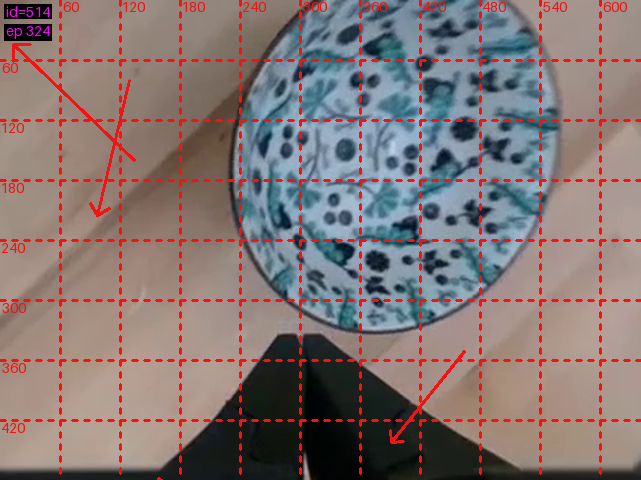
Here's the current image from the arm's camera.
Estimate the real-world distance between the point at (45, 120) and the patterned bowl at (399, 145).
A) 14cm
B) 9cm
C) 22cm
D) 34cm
A) 14cm
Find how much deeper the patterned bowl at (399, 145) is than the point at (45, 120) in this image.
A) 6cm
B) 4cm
B) 4cm
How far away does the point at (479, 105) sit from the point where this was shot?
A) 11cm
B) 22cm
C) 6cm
B) 22cm
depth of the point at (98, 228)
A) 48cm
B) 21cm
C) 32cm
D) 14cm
B) 21cm
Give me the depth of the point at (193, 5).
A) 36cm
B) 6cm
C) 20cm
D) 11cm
C) 20cm
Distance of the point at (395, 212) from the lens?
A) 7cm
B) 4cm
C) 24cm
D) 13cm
C) 24cm
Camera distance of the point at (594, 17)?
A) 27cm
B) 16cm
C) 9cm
A) 27cm
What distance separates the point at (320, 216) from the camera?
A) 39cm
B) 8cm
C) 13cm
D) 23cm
D) 23cm
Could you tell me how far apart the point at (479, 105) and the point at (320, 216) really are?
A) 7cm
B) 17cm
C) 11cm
A) 7cm
